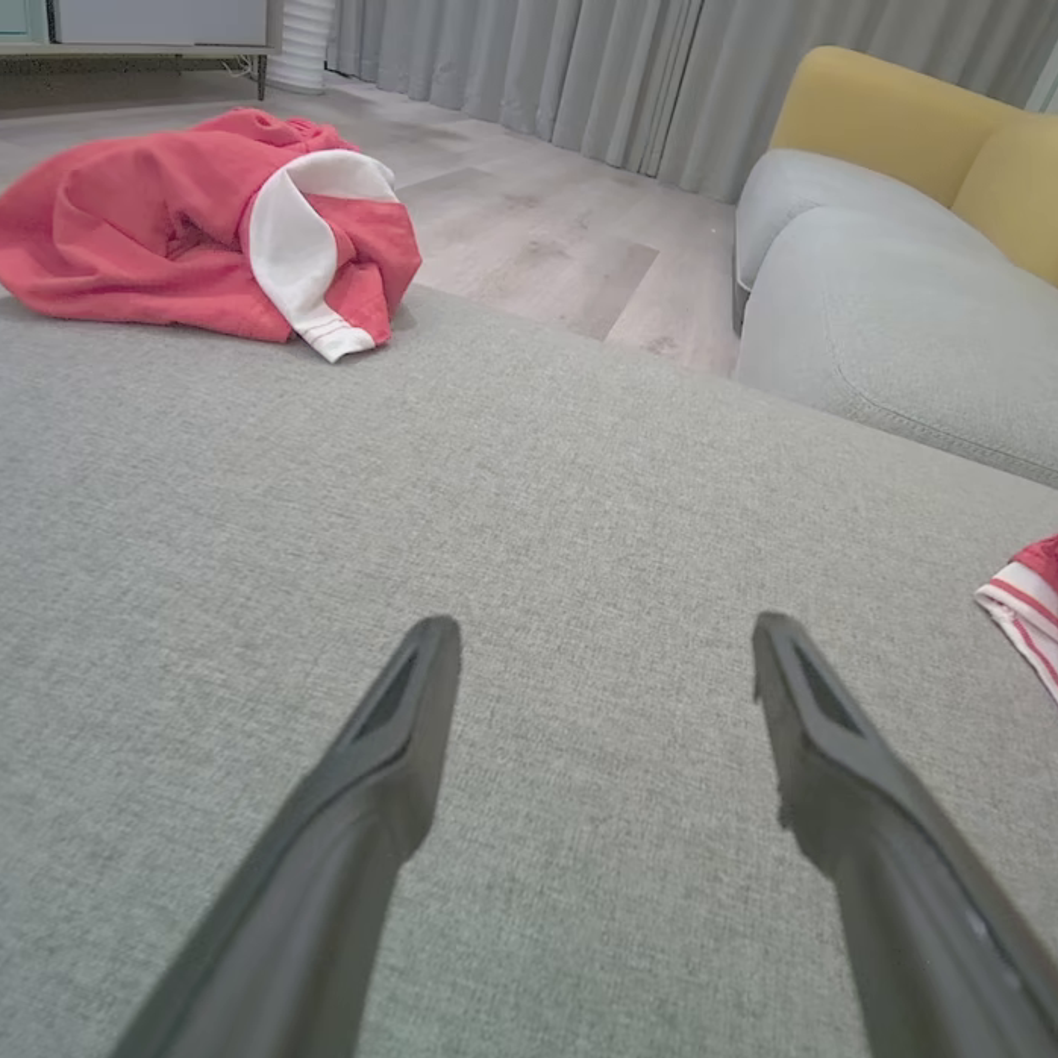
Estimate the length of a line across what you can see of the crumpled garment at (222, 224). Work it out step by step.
Real size: about 17.7 cm
Edge pixels: (5, 190), (420, 255)
Size in the image = sqrt((420 - 5)^2 + (255 - 190)^2) = 420 px
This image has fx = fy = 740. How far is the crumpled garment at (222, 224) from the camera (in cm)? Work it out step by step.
Distance = focal length * real size / size in the image = 740 * 17.7 / 420 = 31.2 cm
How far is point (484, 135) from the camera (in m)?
3.060
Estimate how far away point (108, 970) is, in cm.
12.8
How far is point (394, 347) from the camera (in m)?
0.335
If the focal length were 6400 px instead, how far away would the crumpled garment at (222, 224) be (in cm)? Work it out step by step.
Distance = focal length * real size / size in the image = 6400 * 17.7 / 420 = 269.7 cm
